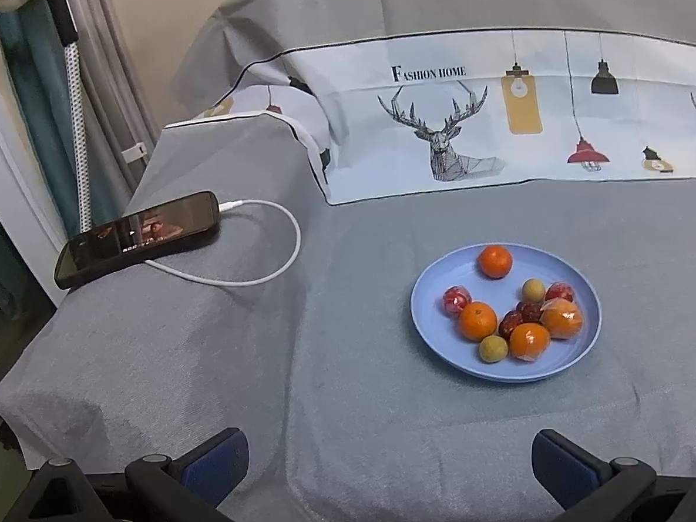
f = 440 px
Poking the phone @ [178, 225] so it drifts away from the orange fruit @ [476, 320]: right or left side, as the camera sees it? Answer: right
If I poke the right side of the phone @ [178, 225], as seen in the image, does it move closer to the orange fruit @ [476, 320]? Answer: no
